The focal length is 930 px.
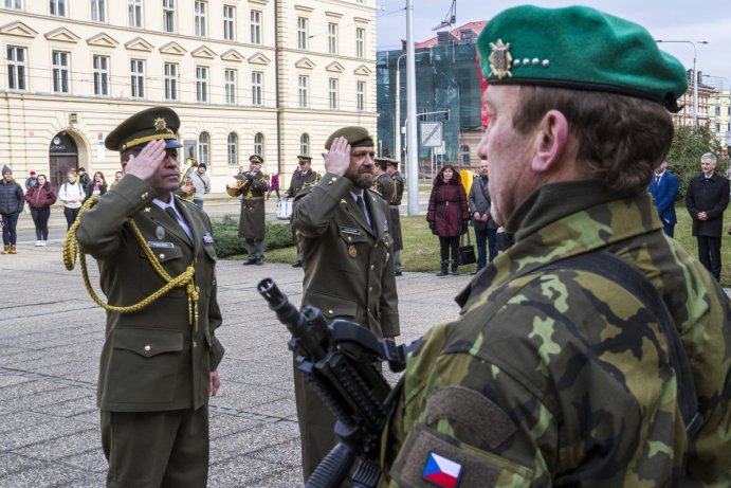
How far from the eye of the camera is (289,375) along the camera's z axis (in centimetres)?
756

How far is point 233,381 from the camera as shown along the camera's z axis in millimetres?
7363

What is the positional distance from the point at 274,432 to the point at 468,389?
15.4ft

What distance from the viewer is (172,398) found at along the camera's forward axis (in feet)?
12.7

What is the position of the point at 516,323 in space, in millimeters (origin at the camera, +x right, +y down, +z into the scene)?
(217, 114, 1343)

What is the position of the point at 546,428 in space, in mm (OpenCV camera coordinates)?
(254, 258, 1312)

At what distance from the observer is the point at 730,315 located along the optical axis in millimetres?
1701

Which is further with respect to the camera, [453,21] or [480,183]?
[453,21]

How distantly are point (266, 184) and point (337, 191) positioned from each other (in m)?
13.5

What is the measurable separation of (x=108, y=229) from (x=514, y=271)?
258cm

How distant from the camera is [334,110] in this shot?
204 ft

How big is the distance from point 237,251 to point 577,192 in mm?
17834

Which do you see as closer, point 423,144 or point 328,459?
point 328,459

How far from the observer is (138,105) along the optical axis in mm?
49375

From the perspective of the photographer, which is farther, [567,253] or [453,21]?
[453,21]

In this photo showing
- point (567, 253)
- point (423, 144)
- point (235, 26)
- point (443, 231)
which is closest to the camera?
point (567, 253)

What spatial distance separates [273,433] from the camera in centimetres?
582

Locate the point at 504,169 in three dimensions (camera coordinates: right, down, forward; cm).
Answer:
(24, -13, 159)

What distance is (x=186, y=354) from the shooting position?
403cm

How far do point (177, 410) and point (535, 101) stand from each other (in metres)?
2.78

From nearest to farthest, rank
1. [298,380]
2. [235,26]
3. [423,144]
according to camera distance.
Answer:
[298,380]
[423,144]
[235,26]

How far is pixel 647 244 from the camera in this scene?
1.53 m

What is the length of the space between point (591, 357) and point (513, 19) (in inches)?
23.9
